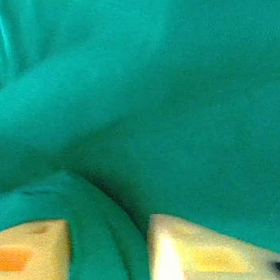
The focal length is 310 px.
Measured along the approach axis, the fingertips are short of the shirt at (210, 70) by 3.5 cm.
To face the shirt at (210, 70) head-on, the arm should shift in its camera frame up.
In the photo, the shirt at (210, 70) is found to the right of the gripper.
